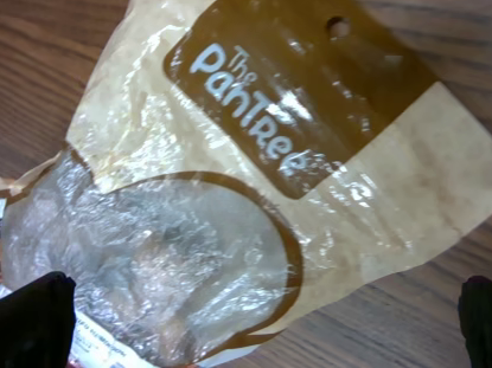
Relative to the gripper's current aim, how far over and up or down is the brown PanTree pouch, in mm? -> Right: 0 millimetres, up: 10 millimetres
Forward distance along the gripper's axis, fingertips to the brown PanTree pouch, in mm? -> 50 millimetres
